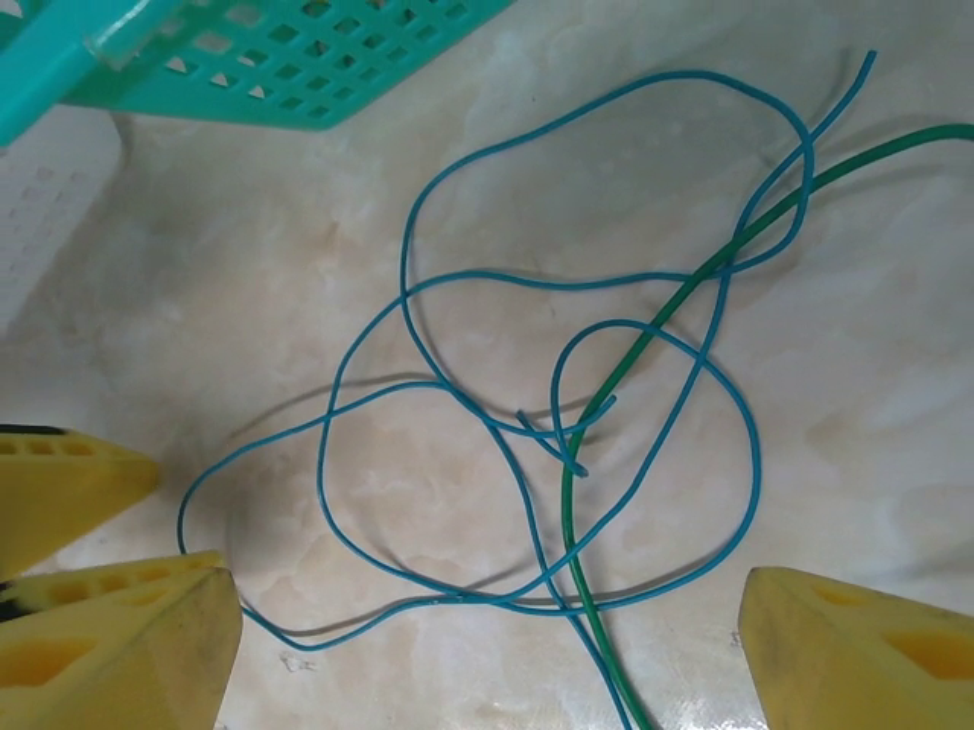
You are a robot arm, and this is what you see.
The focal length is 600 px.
<question>Would you need to slide right to line up with the teal basket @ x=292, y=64? (Y/N)</question>
<answer>N</answer>
<question>For alignment with the teal basket, how much vertical motion in the tool frame does the gripper need (metres)? Tell me briefly.</question>
<answer>Offset is 0.077 m up.</answer>
